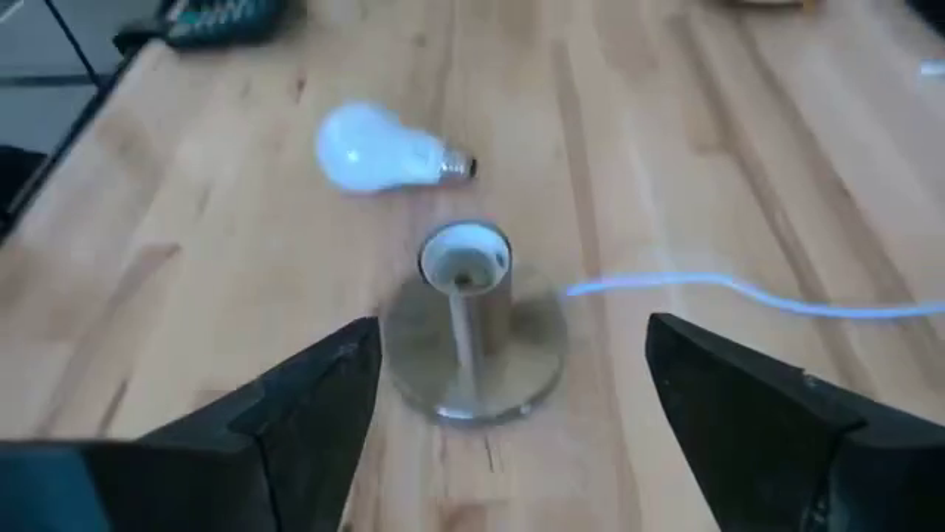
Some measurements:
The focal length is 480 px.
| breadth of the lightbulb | 4.8 cm. |
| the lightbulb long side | 9.0 cm. |
